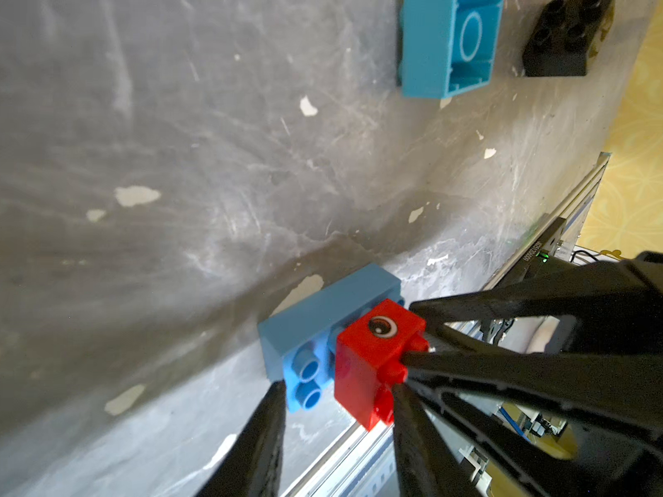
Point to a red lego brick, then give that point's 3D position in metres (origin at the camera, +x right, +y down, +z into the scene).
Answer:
[373, 365], at (0.014, 0.037, 0.095)

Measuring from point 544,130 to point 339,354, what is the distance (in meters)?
0.258

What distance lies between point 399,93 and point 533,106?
0.156 meters

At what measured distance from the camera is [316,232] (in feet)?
0.363

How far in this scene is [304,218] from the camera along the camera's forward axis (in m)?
0.104

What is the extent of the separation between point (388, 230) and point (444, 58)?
72 mm

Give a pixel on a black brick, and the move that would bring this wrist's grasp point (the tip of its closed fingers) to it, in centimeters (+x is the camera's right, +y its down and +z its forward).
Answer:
(558,38), offset (13.0, -16.2, 5.9)

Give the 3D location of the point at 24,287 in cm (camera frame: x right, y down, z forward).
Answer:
(-6.8, 0.8, 6.2)

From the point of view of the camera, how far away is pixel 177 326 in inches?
3.46

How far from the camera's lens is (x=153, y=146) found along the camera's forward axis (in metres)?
0.067

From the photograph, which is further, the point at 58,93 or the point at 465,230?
the point at 465,230

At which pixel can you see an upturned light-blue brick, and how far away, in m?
(446,47), 0.088 m

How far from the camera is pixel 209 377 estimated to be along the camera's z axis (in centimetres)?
10.3

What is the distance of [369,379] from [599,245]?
70.7 cm

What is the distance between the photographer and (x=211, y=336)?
97 mm

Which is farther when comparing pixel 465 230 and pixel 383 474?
pixel 383 474

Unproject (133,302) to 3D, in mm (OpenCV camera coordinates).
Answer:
(-55, 14, 77)

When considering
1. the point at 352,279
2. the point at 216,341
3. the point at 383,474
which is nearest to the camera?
the point at 216,341

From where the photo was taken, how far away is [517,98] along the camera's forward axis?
0.181 metres

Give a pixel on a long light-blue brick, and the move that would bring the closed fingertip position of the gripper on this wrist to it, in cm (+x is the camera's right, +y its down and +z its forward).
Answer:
(321, 318), offset (-0.5, -2.2, 1.3)

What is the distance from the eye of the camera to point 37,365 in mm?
69
